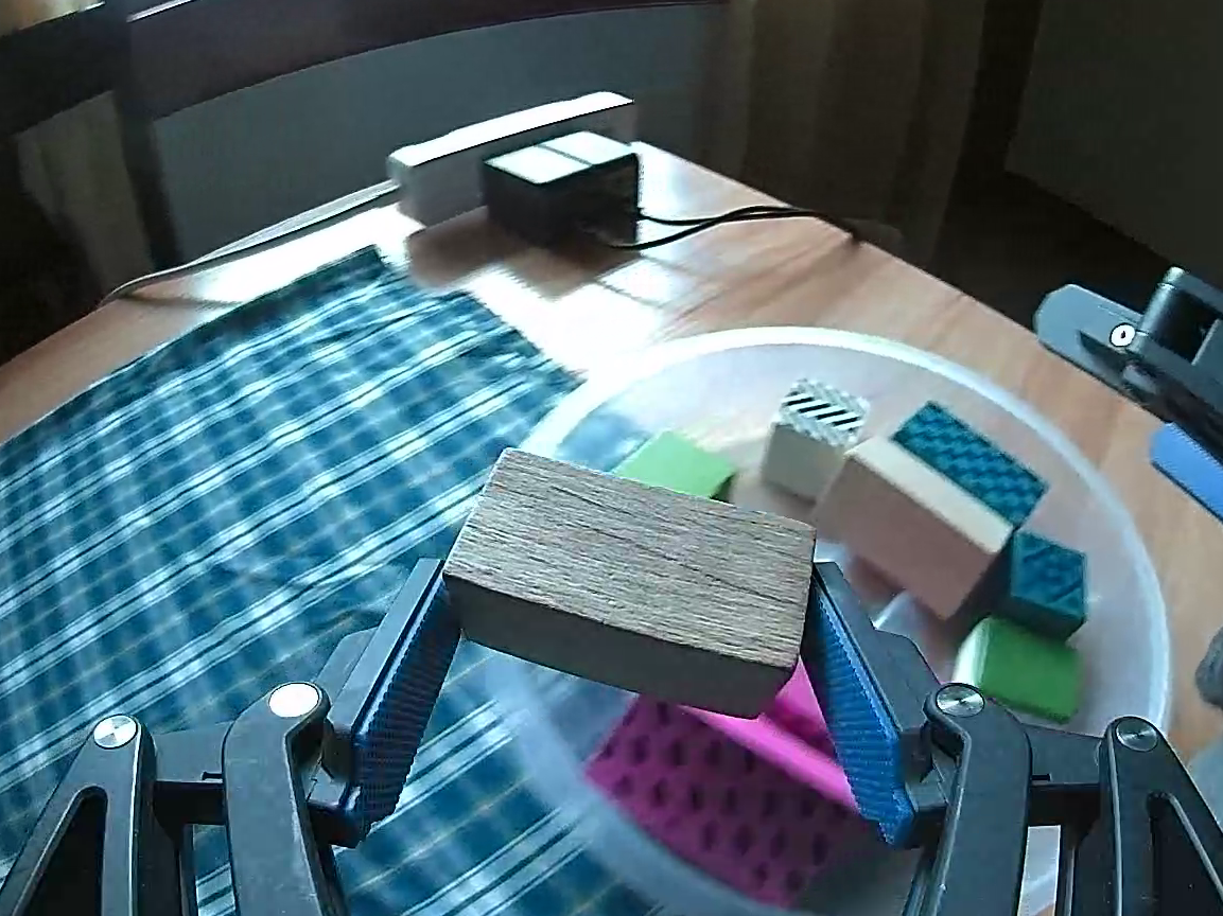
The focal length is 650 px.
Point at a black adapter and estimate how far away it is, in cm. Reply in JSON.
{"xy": [572, 185], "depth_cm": 35.6}
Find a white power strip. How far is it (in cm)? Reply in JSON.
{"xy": [437, 175], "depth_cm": 36.3}
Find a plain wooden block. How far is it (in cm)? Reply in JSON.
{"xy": [601, 577], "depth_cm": 10.3}
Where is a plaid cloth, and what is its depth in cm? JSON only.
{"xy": [172, 548], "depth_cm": 20.2}
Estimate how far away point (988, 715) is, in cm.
6.8
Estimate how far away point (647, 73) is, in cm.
85.6
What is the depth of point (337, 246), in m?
0.372
